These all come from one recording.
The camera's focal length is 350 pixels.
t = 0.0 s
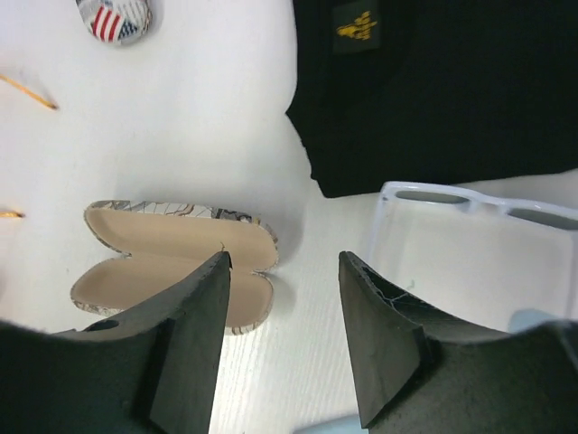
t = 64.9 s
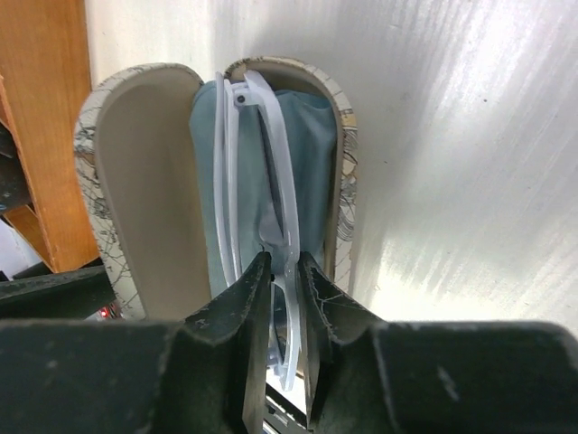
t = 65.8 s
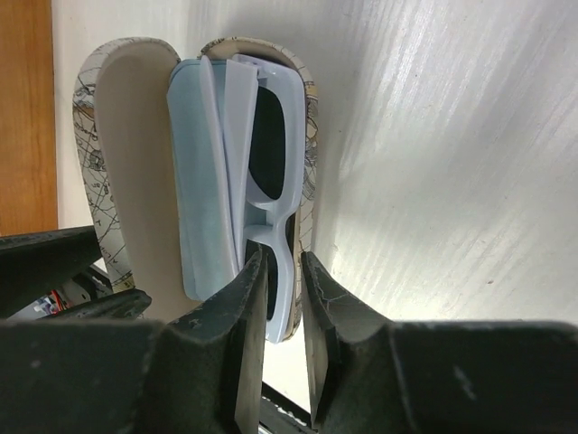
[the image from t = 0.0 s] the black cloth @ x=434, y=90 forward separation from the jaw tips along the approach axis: 156 mm.
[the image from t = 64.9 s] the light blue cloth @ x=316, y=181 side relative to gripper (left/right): Right.
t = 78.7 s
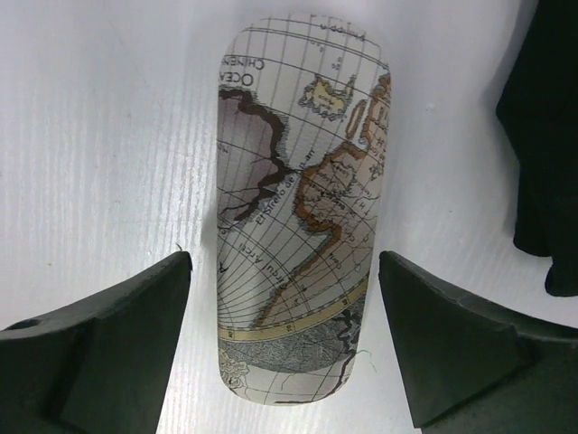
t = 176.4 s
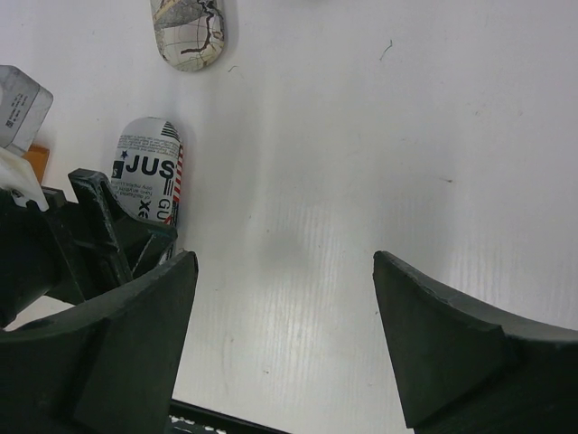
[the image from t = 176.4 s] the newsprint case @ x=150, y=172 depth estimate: 304 mm.
